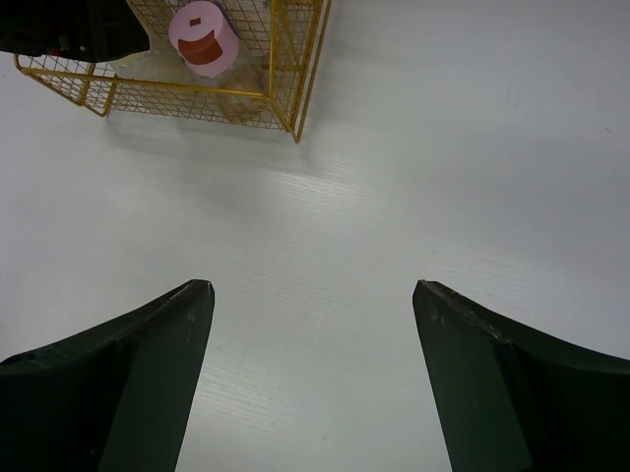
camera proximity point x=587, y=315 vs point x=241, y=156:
Point x=587, y=315
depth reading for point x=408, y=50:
0.418 metres
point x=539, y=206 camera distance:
0.372 metres
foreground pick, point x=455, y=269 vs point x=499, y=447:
Point x=499, y=447
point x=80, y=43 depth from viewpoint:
0.260 metres
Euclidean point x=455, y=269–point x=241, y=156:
0.258 metres
